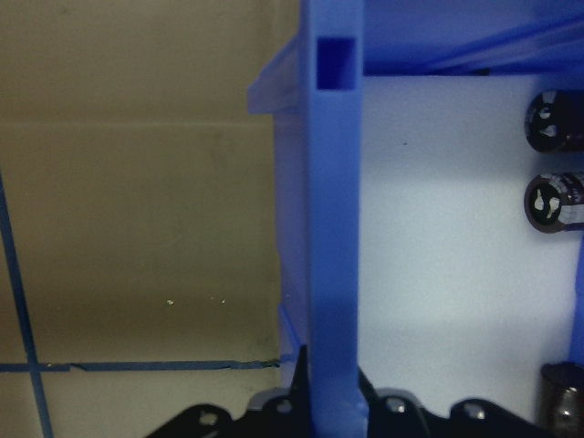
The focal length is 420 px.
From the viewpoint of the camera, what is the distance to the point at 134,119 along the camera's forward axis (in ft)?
1.154

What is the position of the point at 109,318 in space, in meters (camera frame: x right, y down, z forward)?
(-0.176, 0.096, 0.400)

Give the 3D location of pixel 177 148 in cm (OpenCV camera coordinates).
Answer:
(-10.1, -6.0, 36.0)

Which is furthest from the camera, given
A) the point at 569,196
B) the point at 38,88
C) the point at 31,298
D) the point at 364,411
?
the point at 31,298

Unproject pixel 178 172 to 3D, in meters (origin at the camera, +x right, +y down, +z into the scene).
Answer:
(-0.101, -0.040, 0.365)

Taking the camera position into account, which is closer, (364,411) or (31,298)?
(364,411)

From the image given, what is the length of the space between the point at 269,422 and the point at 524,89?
30.6 cm

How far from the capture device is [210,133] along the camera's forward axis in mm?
358

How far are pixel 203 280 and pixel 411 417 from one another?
0.308 metres

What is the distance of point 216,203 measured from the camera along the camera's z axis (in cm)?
37.4

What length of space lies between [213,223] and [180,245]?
0.121 ft

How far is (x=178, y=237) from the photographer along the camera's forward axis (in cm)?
38.1

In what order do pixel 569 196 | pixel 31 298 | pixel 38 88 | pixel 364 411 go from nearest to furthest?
pixel 364 411
pixel 569 196
pixel 38 88
pixel 31 298

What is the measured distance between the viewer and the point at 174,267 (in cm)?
38.9

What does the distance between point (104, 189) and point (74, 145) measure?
4.3 centimetres

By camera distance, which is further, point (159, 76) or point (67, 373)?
point (67, 373)

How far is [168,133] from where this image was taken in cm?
35.6

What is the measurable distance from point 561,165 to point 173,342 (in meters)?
0.371

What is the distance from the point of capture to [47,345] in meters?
0.405

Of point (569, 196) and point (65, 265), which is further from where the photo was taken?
point (65, 265)

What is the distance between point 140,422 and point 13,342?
0.482ft

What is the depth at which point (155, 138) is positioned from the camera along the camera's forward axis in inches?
14.05

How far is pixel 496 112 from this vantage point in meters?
0.315
